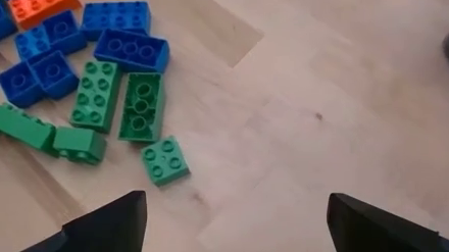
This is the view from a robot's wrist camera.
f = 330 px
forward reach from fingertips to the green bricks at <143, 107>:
193 mm
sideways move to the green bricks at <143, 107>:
left: 71 mm
